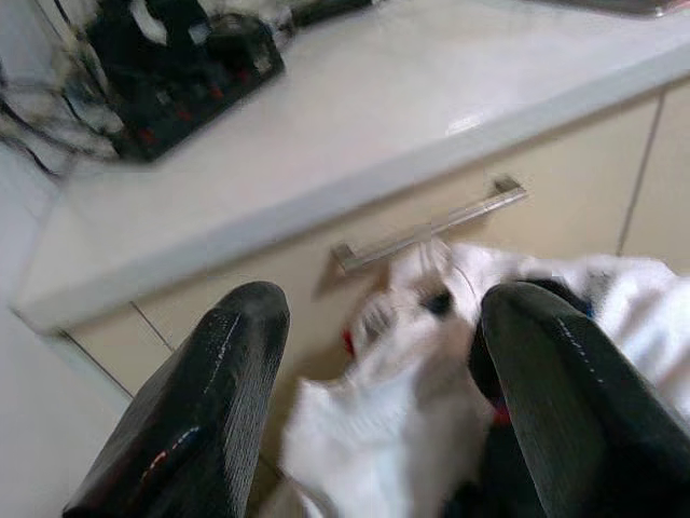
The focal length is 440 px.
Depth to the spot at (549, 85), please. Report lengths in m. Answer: Roughly 0.379 m.
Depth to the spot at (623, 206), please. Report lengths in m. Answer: Roughly 0.553 m.
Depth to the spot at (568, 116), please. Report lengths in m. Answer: Roughly 0.403 m.
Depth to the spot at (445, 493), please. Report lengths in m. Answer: Roughly 0.216 m.
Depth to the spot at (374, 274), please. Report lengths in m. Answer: Roughly 0.445 m.
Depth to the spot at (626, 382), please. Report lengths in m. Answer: Roughly 0.062 m.
